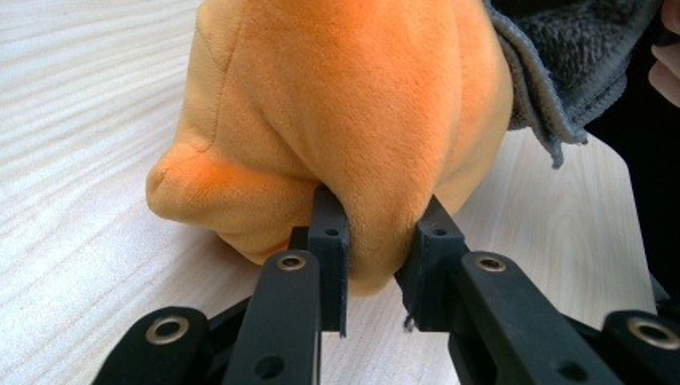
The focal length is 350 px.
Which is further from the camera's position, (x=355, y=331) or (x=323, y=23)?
(x=355, y=331)

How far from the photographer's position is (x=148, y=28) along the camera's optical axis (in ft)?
0.704

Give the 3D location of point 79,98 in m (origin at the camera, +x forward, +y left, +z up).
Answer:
(0.163, 0.123, 0.044)

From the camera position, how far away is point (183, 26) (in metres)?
0.229

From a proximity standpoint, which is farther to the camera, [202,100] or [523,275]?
[202,100]

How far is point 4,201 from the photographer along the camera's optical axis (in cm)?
12.4

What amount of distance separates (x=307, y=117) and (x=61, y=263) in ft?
0.325

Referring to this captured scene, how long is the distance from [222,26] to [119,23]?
6.25 inches

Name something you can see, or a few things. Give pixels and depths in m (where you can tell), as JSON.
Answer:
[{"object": "grey fleece cloth", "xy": [562, 64]}, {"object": "orange plush toy", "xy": [345, 121], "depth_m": 0.094}]

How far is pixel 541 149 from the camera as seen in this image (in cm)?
29.7

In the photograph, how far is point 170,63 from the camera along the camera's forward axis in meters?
0.201

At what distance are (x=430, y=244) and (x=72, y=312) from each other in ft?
0.373

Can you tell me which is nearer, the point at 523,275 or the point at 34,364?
the point at 523,275

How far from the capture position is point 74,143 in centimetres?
14.7

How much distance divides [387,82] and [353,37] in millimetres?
14

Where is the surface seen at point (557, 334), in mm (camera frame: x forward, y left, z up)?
(52, -33, -21)

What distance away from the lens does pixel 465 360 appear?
0.225 feet

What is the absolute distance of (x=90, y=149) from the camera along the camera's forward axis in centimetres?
14.8
